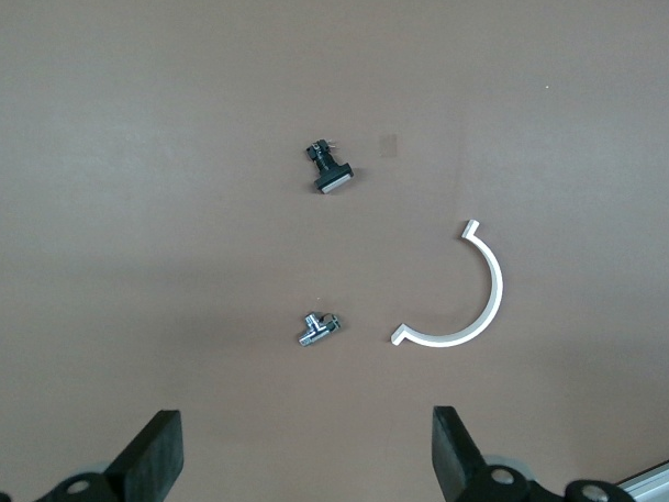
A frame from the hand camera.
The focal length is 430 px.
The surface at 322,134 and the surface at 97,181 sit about 0.319 m from each other.
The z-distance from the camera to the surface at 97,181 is 0.588 m.
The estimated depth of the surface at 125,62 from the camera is 0.569 m.
